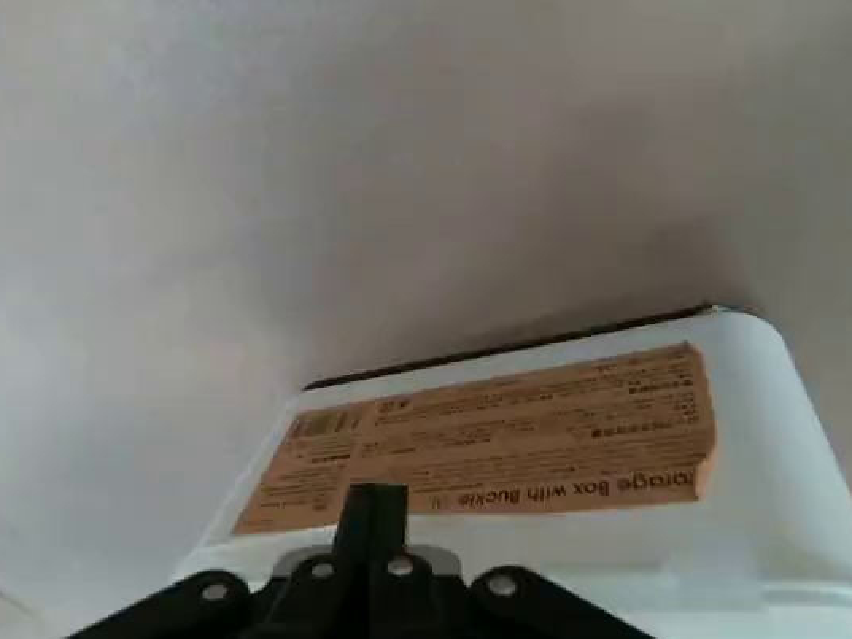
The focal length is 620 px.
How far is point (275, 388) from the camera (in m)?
0.287
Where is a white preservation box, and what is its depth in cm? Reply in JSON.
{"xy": [757, 577], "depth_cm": 12.2}
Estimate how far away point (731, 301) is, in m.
0.202
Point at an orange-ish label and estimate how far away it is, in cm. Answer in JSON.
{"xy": [609, 431], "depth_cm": 17.1}
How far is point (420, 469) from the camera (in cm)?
19.0
